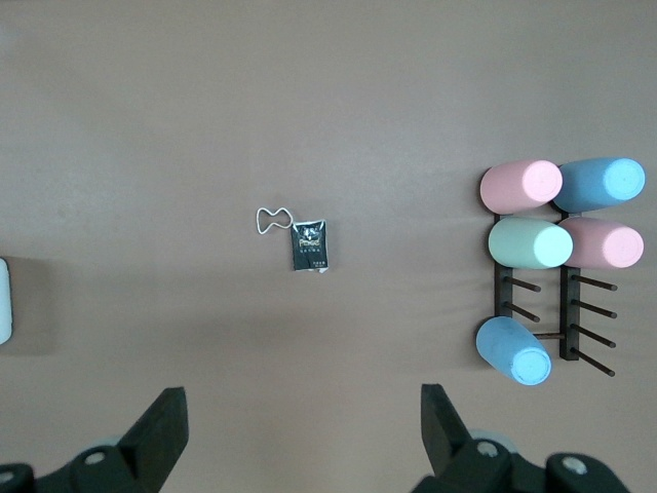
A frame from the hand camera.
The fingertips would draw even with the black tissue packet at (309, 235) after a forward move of 0.441 m.
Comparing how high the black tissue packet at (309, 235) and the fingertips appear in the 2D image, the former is higher.
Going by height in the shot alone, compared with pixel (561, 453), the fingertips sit higher.
